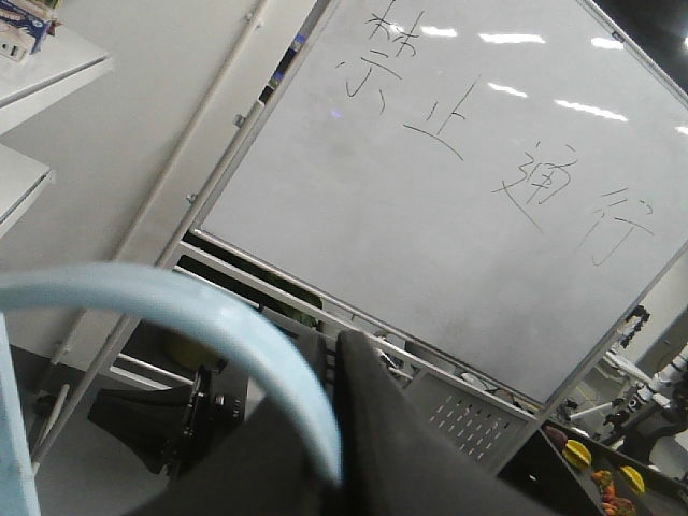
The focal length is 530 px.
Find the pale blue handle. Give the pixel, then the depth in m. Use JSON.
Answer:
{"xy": [216, 312], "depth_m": 0.073}

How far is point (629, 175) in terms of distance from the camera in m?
1.151

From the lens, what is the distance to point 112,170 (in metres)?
1.188

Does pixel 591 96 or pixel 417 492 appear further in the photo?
pixel 591 96

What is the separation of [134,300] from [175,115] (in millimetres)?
1176

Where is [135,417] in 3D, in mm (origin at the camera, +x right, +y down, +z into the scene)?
(-152, 143, 419)

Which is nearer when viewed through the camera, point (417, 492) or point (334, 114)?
point (417, 492)

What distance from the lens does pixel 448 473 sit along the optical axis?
67 millimetres

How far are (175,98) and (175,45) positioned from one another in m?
0.108

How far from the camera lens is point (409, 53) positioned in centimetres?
97.3

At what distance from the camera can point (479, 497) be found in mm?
61

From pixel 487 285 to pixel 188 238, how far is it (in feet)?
2.140

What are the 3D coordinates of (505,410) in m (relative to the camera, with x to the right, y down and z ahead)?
(0.419, 0.416, 1.265)

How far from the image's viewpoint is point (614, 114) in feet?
3.583

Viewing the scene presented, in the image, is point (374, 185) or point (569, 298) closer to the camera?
point (374, 185)

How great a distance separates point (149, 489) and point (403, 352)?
0.681m

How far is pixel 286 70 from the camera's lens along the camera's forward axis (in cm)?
95.9

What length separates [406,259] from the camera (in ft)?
3.681
